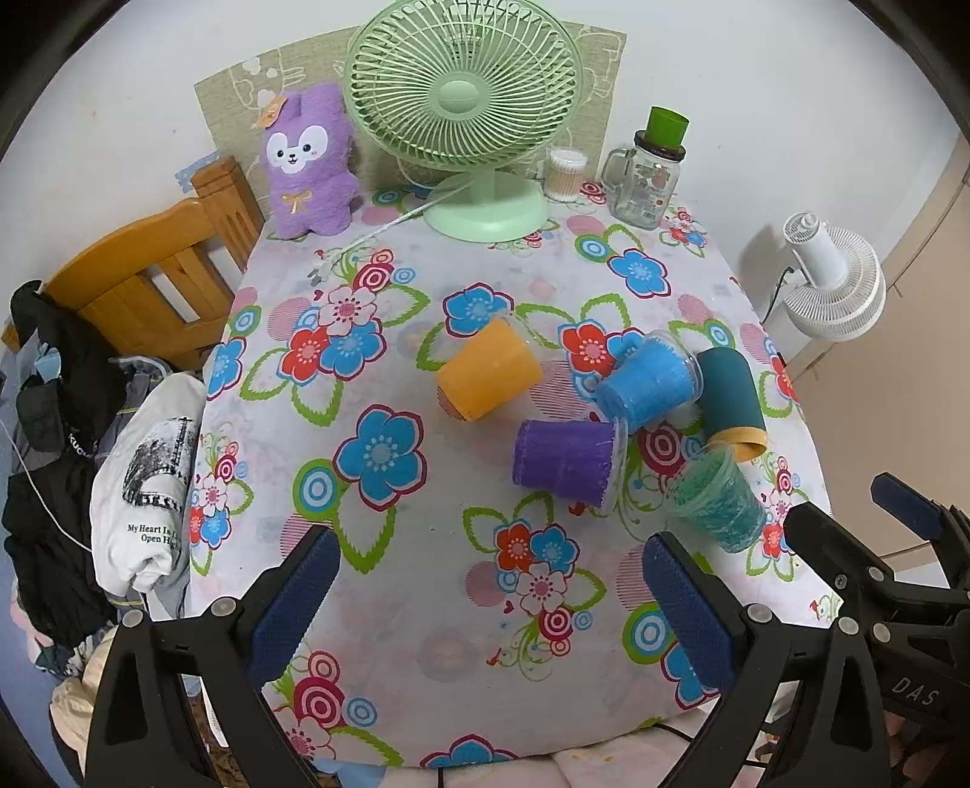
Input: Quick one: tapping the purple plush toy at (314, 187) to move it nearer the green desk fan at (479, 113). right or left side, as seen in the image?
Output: Left
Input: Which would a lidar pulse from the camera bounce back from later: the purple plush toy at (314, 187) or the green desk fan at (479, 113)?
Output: The purple plush toy
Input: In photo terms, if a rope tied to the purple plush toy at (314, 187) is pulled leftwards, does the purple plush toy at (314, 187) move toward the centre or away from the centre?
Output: Away from the centre
